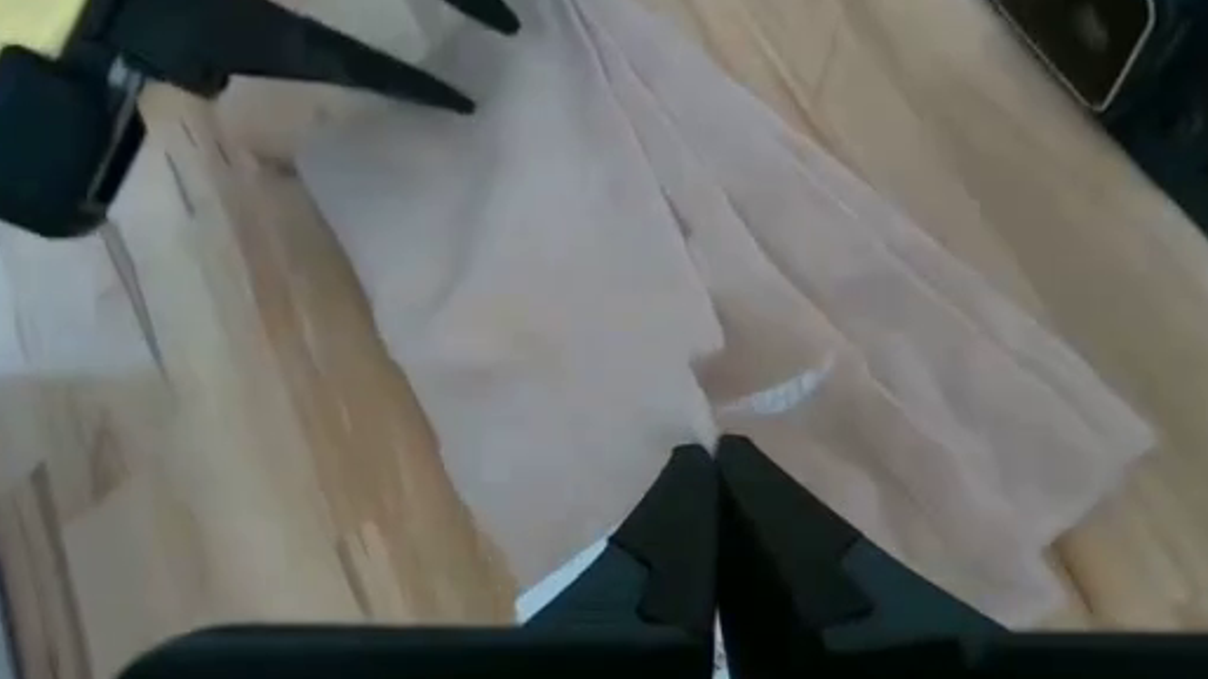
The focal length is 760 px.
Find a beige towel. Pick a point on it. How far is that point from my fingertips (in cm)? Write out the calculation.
Where the fingertips would meet: pixel (718, 481), depth ≈ 11.0 cm
Beige towel: pixel (649, 283), depth ≈ 21.5 cm
Forward = object depth - fingertip depth = 21.5 - 11.0 = 10.5 cm
Right of the fingertips ≈ -0.9 cm
Down from the fingertips ≈ -3.7 cm
Total distance = sqrt(forward^2 + right^2 + down^2) = sqrt(10.5^2 + (-0.9)^2 + (-3.7)^2) = 11.2 cm
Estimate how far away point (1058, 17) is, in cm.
16.2
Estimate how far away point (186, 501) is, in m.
0.268
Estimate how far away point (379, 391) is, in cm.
24.5
